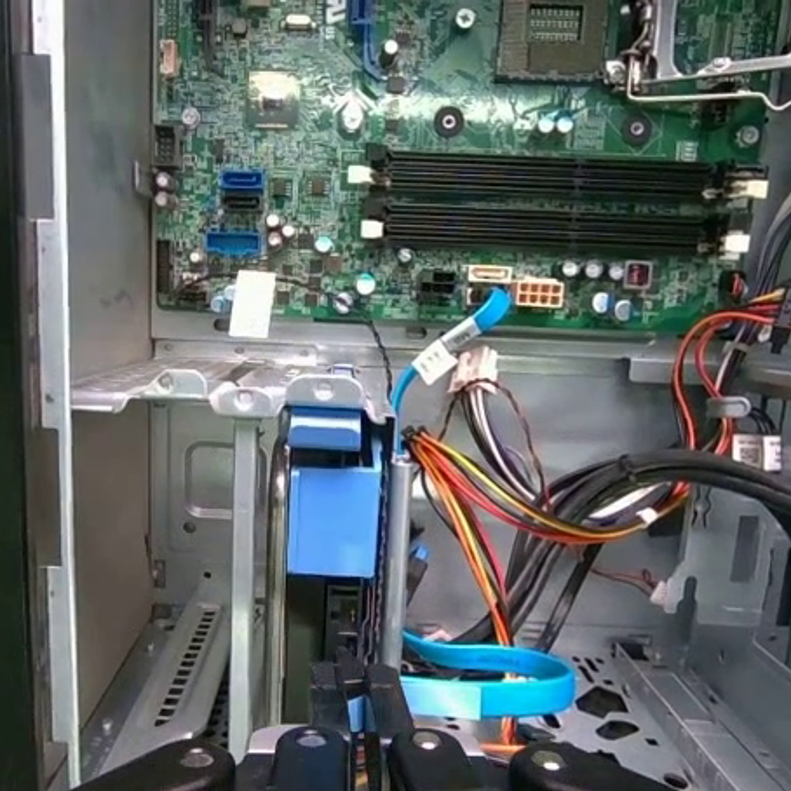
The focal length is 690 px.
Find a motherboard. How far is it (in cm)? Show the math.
Pixel: (406, 157)
Opposite edges: (154, 149), (762, 171)
Span in the image = √((762 − 154)² + (171 − 149)²) = 608 px
True span ≈ 23.8 cm
Distance = focal length × true span ÷ span in the image = 690 × 23.8 ÷ 608 = 27.0 cm
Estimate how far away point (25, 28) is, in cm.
13.5
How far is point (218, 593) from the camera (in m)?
0.33
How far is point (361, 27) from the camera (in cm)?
27.0
